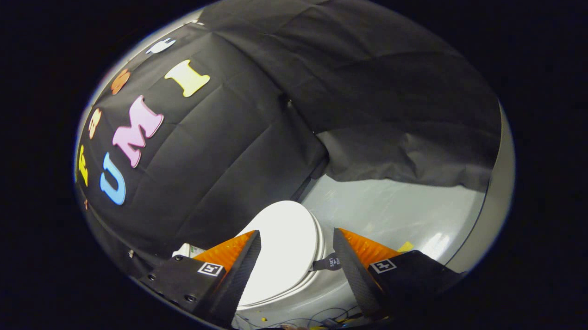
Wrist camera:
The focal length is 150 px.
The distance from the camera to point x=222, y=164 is 65.5 cm.
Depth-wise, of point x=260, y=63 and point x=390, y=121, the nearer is point x=390, y=121.
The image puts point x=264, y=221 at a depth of 45.2 cm.
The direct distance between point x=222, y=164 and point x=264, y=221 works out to 37.5 cm.
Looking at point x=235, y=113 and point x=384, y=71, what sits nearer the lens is point x=384, y=71.
